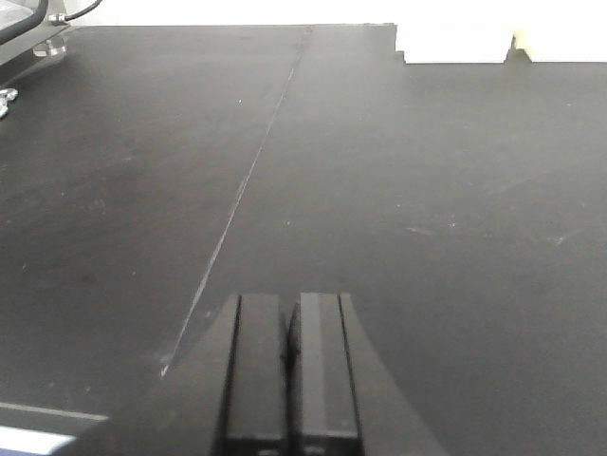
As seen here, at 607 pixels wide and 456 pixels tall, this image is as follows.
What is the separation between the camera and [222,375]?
0.08 metres

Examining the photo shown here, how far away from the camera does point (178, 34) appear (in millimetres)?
830

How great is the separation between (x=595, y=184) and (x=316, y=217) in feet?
0.75

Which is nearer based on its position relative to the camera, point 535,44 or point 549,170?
point 549,170

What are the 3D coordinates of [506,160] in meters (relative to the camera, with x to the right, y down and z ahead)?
(0.191, -0.042, 0.419)

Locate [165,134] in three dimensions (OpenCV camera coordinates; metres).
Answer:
(-0.137, -0.078, 0.505)

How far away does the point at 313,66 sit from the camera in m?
0.65

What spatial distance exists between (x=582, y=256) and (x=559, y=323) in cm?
6.9

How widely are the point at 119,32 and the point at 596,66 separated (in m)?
0.77

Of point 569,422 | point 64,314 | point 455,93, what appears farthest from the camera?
point 455,93

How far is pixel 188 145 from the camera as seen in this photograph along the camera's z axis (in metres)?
0.48

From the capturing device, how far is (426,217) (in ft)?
1.18

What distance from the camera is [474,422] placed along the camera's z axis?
22.7 cm

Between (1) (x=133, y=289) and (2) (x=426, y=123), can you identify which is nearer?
(1) (x=133, y=289)

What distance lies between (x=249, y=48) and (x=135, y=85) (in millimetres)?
200

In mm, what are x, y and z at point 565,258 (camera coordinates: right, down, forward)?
(182, 35, 315)

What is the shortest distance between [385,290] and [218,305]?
10.7cm

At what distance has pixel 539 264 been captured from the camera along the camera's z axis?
31.2cm

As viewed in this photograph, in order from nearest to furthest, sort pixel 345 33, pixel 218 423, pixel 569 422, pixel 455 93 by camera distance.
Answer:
pixel 218 423 → pixel 569 422 → pixel 455 93 → pixel 345 33

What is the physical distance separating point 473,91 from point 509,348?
0.36 m

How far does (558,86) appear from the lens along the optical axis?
536mm

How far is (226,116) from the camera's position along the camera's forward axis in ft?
1.76

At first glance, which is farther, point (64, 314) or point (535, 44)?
point (535, 44)
